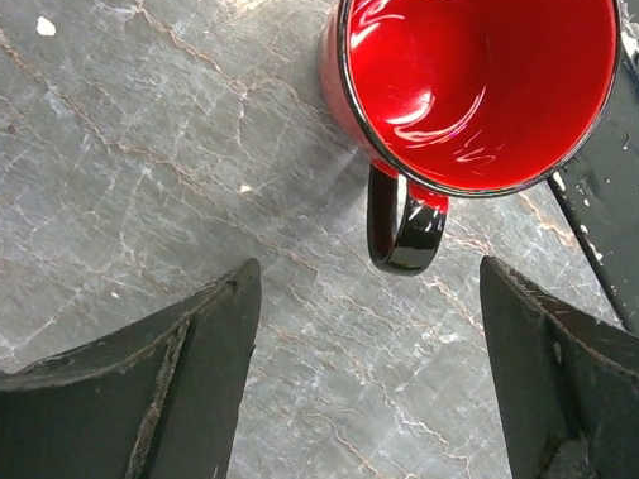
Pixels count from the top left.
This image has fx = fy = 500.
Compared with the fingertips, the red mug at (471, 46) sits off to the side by 44 millimetres right.
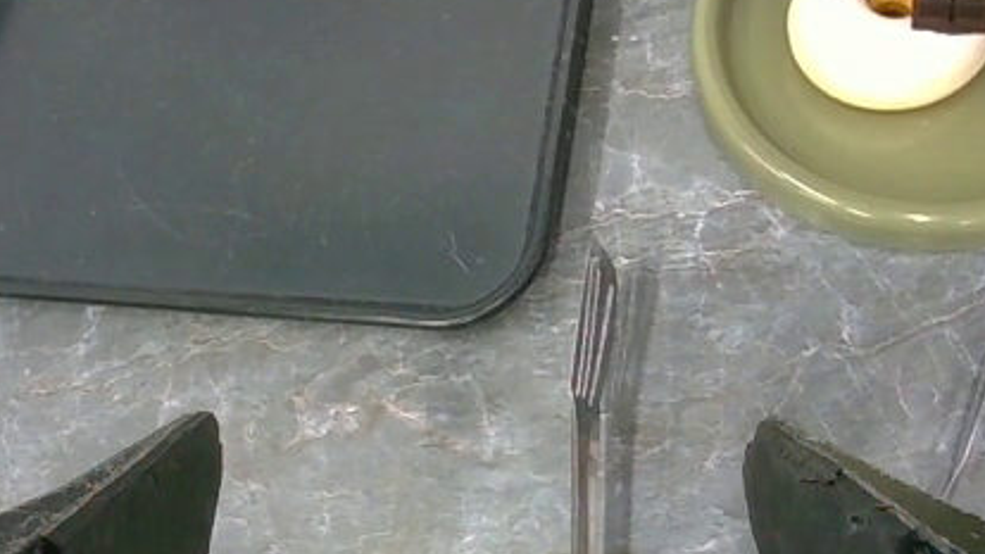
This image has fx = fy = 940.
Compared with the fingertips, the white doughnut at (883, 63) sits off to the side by 134 millimetres right.
